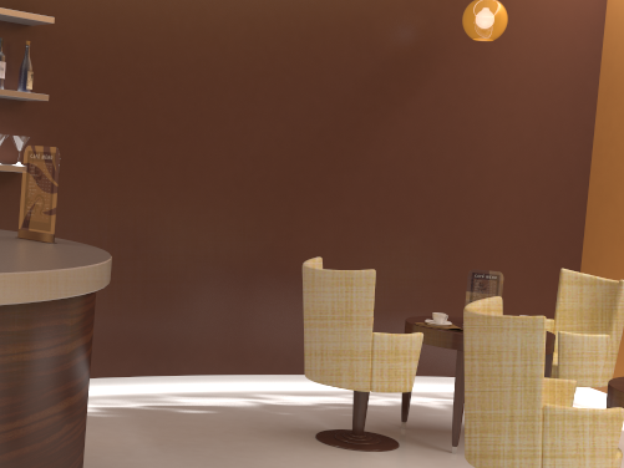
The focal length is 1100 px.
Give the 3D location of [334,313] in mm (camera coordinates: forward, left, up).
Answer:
(6000, -119, -428)

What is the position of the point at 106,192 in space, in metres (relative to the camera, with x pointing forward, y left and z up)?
(6.87, 1.29, 0.26)

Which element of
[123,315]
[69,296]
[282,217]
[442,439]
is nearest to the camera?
[69,296]

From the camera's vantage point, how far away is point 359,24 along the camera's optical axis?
7.75 meters

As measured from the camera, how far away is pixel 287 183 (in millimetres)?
7592

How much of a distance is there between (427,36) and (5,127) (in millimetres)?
3170

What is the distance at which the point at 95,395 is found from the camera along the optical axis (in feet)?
22.7

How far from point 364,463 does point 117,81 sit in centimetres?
282

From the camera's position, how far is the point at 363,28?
25.5 ft

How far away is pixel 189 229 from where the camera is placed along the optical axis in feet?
23.8

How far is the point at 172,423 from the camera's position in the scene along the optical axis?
20.8 feet

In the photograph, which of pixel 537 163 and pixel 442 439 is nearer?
pixel 442 439

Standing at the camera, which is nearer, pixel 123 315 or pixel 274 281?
pixel 123 315

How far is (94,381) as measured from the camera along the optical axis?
7.05 metres

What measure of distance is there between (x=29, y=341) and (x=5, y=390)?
0.18 meters

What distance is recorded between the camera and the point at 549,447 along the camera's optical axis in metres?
4.32

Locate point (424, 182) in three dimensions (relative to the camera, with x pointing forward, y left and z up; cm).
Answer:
(806, -81, 37)

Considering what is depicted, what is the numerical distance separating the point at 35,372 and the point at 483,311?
81.8 inches

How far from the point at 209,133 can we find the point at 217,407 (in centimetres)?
179

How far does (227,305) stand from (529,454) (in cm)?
343

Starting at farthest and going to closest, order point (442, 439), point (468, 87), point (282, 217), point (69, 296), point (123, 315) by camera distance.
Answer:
1. point (468, 87)
2. point (282, 217)
3. point (123, 315)
4. point (442, 439)
5. point (69, 296)

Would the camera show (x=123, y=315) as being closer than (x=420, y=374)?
Yes

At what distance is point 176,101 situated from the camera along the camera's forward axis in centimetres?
711
